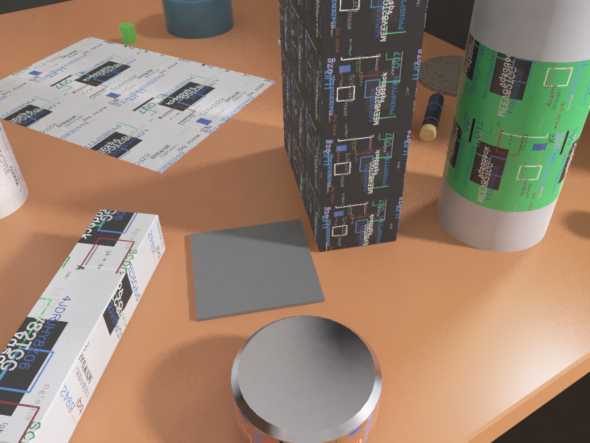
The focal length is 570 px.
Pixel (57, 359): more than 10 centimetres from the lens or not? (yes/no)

Yes

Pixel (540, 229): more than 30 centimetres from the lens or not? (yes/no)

Yes

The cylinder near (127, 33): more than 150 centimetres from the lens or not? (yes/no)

No

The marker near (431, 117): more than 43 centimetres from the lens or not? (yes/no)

Yes

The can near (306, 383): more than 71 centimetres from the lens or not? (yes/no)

No

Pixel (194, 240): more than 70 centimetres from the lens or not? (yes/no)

No

